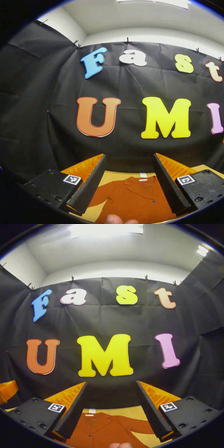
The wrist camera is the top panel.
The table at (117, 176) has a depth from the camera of 56.6 centimeters.
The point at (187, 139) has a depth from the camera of 50.0 centimeters.
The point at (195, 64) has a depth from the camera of 57.0 centimeters.
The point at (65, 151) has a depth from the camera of 67.9 centimeters.
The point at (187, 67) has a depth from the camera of 59.6 centimeters.
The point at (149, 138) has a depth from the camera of 56.4 centimeters.
